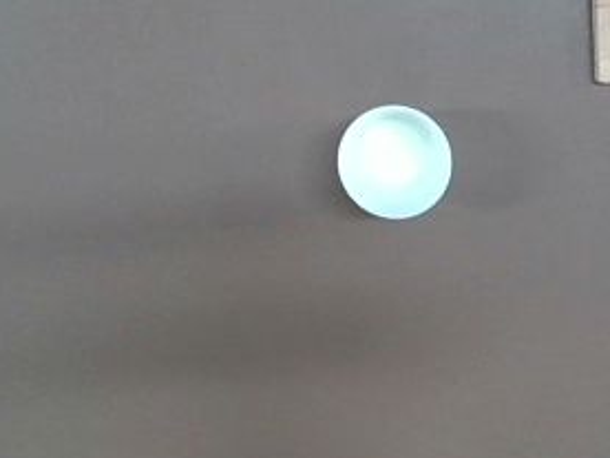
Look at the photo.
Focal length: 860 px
the spot at (535, 399) depth (from camera) = 0.68 m.
the spot at (87, 397) distance from lens = 0.73 m.
range the spot at (131, 76) to the spot at (87, 397) = 0.26 m.
distance from the spot at (414, 417) to the spot at (474, 217) = 0.17 m.
